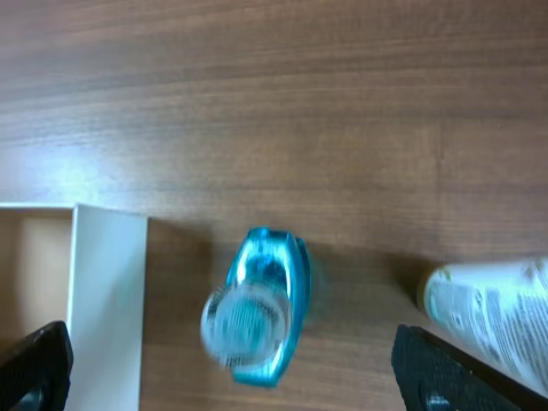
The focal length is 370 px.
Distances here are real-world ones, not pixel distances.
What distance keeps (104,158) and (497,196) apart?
32.6cm

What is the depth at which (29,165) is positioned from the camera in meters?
0.340

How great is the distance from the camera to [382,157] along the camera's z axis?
30.1 cm

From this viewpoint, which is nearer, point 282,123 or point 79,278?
point 79,278

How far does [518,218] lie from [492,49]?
0.429 feet

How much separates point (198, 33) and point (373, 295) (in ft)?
0.890

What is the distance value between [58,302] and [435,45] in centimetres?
38.9

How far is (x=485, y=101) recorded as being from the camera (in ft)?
0.973

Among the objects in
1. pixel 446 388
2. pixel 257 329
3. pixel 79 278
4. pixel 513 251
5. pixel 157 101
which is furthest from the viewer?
pixel 157 101

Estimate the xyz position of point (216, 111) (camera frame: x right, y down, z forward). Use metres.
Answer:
(-0.051, -0.082, 0.322)

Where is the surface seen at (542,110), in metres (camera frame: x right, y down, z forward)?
(0.198, -0.070, 0.291)

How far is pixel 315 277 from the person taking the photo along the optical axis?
297 millimetres

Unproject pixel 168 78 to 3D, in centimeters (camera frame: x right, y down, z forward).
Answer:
(-9.7, -11.6, 33.1)

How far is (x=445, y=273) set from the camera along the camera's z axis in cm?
24.4

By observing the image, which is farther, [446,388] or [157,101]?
[157,101]

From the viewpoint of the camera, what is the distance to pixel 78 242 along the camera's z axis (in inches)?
8.58

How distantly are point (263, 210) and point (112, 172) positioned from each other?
14.5 cm

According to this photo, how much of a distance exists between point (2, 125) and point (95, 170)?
119mm

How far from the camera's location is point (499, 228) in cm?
28.5

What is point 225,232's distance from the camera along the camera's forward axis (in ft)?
1.014

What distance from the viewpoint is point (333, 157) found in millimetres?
305

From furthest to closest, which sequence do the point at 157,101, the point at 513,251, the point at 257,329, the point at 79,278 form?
the point at 157,101 → the point at 513,251 → the point at 79,278 → the point at 257,329

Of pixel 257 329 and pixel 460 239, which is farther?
pixel 460 239
